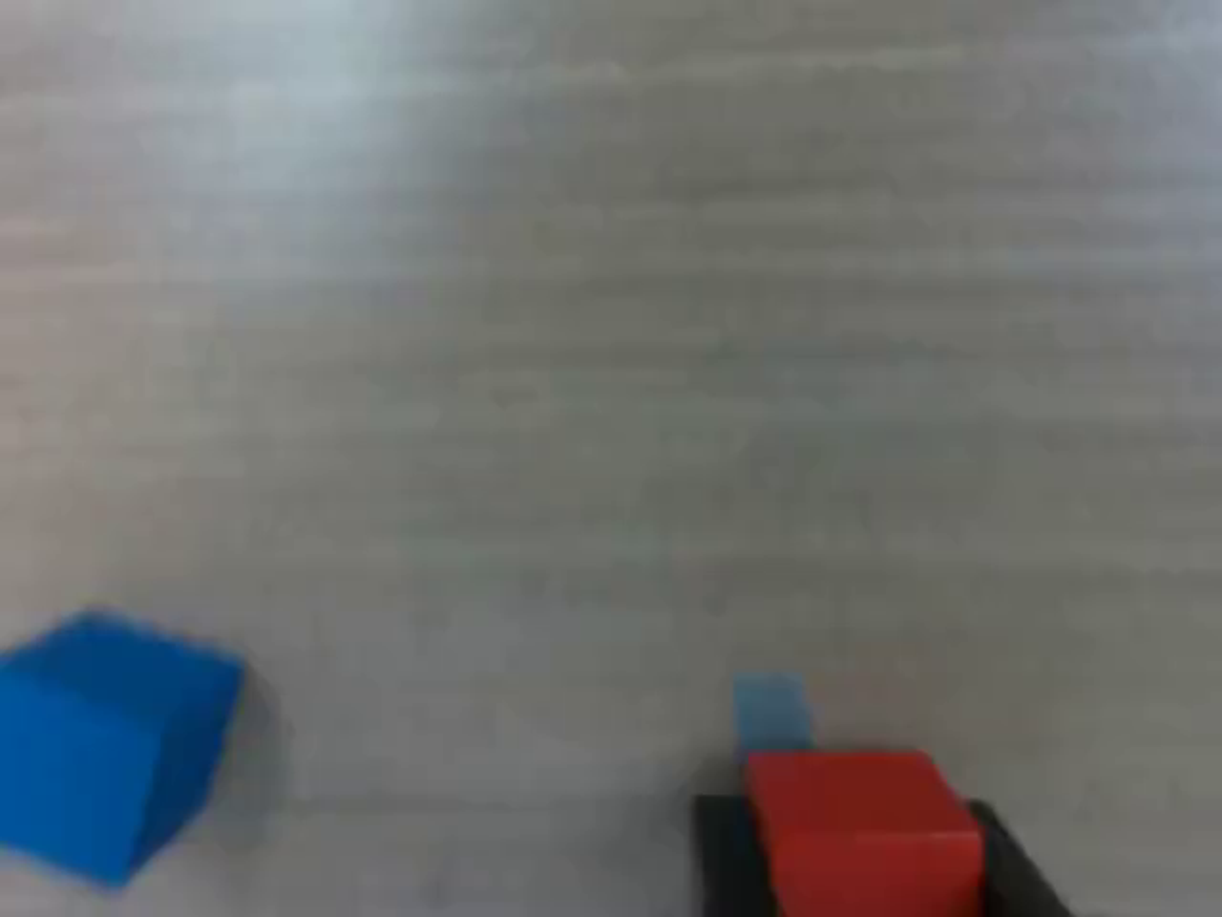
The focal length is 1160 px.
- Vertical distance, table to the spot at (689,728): 0.000 m.
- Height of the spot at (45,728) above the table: 0.026 m.
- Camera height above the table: 0.162 m.
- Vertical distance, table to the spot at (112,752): 0.026 m.
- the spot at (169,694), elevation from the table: 0.017 m.
